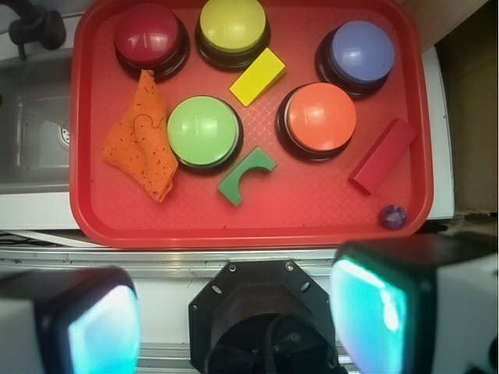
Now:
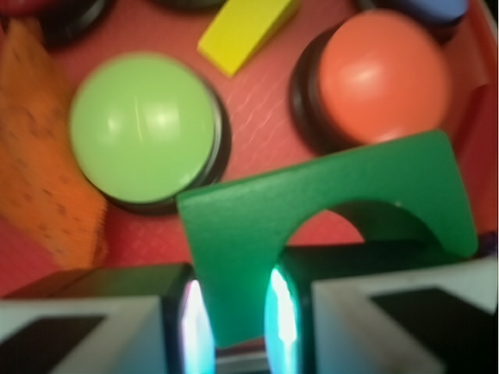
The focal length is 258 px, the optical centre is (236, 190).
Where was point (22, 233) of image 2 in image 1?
[125, 177]
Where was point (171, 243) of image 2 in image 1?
[205, 190]
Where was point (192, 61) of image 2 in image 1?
[226, 97]
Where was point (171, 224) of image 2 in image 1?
[207, 180]
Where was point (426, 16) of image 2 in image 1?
[355, 81]
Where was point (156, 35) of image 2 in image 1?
[208, 80]
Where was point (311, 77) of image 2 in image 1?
[284, 113]
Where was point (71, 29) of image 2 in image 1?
[165, 74]
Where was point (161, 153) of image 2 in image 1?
[209, 142]
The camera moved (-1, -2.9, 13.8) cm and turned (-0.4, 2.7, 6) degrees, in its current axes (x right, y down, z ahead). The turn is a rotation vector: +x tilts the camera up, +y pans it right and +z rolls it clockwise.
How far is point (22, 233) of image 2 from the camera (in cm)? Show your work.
In image 1: (125, 177)
Lens distortion: too large to triangulate
Depth by eye ≈ 14.8 cm
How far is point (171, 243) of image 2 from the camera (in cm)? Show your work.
In image 1: (205, 190)
Lens distortion: small
Without the rotation = (205, 190) rotated by (0.4, -2.7, -6) degrees = (193, 192)
Disparity in y = 192 - 243 = -51 px
Pixels from centre = 192 - 190 = 2 px
Depth = (focal length × move down - pixels from centre × move ahead) / disparity = (258 × (-2.9) - 2 × 13.8) / (-51) = (-748.2 - 27.6) / (-51) = -775.8 / (-51) = 15.2 cm
